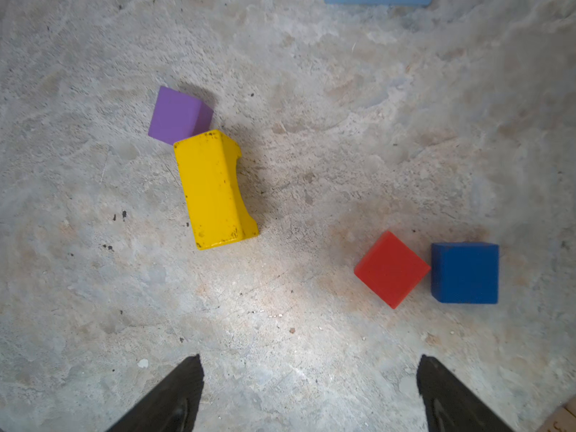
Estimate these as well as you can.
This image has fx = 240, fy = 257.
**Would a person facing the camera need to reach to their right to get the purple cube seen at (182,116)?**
Yes.

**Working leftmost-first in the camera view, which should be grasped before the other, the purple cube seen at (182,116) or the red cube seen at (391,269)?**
The purple cube.

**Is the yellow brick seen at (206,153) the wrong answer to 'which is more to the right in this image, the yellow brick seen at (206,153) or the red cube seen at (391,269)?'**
Yes.

